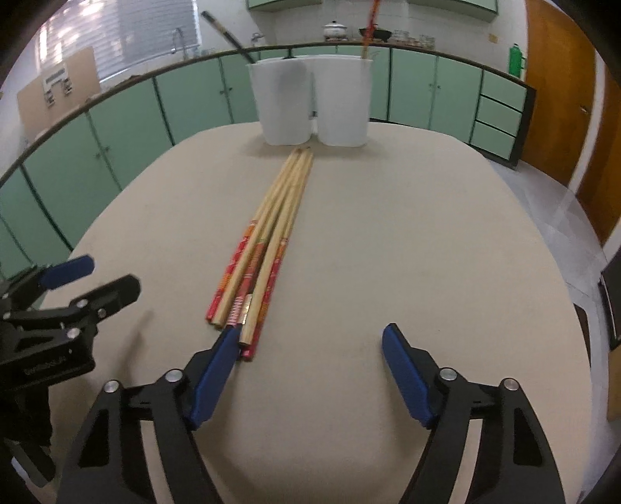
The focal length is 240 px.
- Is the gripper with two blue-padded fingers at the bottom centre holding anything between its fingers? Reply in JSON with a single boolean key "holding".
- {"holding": false}
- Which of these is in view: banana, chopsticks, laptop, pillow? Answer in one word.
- Chopsticks
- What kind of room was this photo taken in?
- It was taken in a kitchen with green cabinets.
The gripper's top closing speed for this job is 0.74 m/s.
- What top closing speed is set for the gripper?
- The gripper's top closing speed is set to 0.74 m/s.
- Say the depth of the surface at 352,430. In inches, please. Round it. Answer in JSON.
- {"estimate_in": 4}
